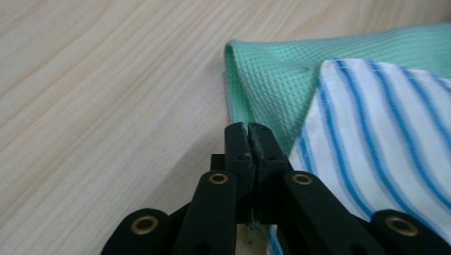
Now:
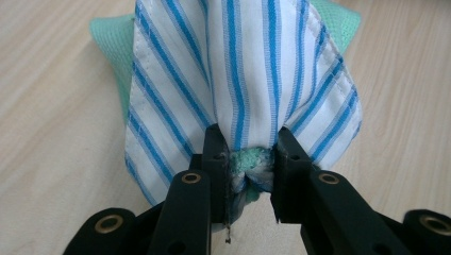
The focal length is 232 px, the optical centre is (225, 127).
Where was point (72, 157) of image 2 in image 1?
hidden
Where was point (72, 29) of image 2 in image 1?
[193, 71]
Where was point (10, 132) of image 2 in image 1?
[125, 189]
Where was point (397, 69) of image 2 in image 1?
out of view
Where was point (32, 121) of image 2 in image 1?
[148, 178]
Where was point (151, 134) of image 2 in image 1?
hidden
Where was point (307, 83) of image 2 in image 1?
out of view
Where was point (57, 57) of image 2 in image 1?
[177, 104]
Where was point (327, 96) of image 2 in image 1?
out of view
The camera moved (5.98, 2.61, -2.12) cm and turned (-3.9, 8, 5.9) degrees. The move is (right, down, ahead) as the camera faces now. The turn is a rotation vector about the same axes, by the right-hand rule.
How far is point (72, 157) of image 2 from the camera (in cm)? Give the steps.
In image 1: hidden, so can't triangulate
Estimated depth ~ 13.2 cm
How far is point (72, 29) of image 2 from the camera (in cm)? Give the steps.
In image 1: (193, 71)
Lens distortion: small
Without the rotation = (193, 71) rotated by (3.9, -8, -5.9) degrees = (151, 57)
Shift in x = 151 - 72 = 79 px
Pixels from centre = 151 - 225 = -74 px
Depth = (focal length * move right - pixels from centre * move ahead) / shift = (232 * 5.98 - (-74) * (-2.12)) / 79 = (1387.36 - 156.88) / 79 = 1230.48 / 79 = 15.6 cm
